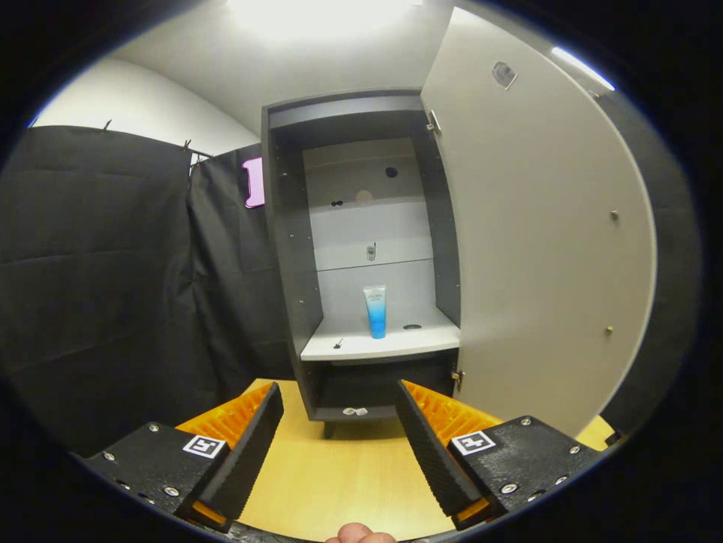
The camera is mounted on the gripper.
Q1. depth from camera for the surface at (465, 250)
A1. 424 mm

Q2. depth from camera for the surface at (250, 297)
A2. 990 mm

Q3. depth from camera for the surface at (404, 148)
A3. 691 mm

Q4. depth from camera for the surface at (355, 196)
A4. 707 mm

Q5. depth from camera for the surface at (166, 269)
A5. 842 mm

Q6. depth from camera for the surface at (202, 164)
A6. 1031 mm

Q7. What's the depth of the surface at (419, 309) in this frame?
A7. 717 mm

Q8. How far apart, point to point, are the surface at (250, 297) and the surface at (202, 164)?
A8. 898 mm

